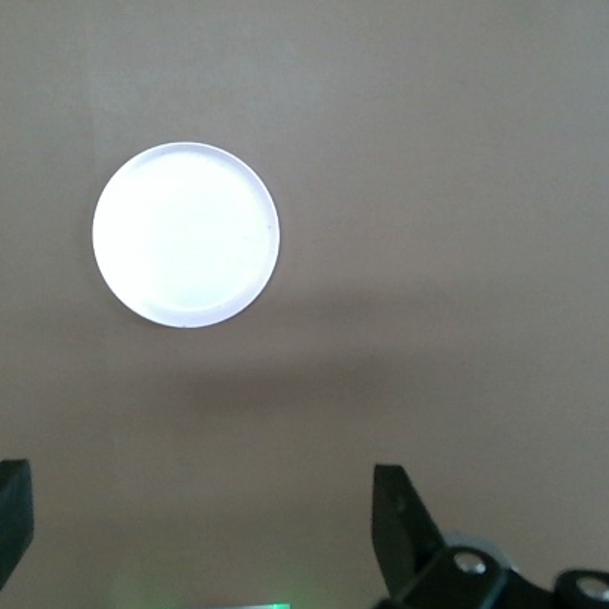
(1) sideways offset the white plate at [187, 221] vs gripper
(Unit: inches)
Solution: left: 1.8 in
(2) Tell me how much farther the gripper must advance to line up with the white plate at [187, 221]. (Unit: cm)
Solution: 43.8 cm
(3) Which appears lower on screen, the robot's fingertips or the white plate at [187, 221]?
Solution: the robot's fingertips
